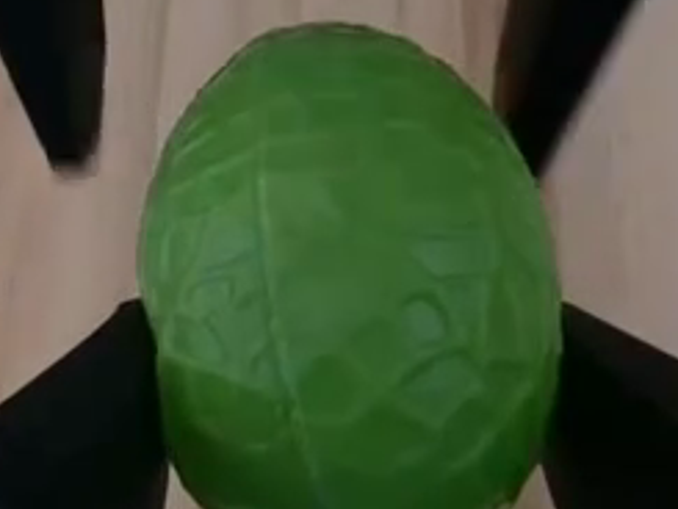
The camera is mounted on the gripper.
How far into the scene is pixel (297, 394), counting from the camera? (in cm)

7.9 centimeters

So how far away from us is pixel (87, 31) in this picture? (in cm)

11.5 centimeters

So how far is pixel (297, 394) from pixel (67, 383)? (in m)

0.021 meters

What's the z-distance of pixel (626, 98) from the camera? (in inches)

12.1 inches

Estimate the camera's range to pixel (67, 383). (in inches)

3.2 inches

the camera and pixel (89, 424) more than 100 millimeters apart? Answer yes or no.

no

